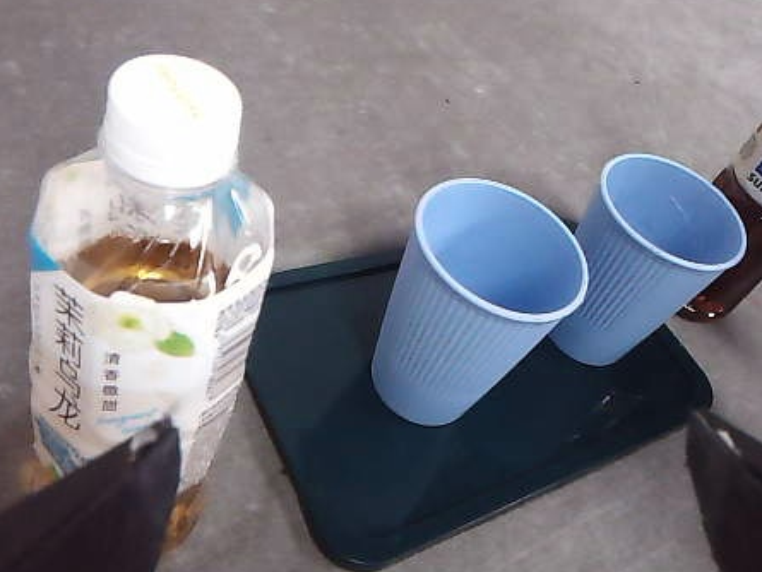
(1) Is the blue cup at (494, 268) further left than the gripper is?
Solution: no
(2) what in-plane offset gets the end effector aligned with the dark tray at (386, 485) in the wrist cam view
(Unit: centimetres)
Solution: left: 2.5, down: 16.1
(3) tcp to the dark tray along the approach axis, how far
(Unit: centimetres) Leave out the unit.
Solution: 20.1
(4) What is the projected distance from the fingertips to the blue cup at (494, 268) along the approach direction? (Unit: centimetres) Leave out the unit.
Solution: 26.0
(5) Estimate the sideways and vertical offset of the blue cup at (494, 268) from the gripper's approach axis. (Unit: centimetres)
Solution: right: 2.8, down: 7.4
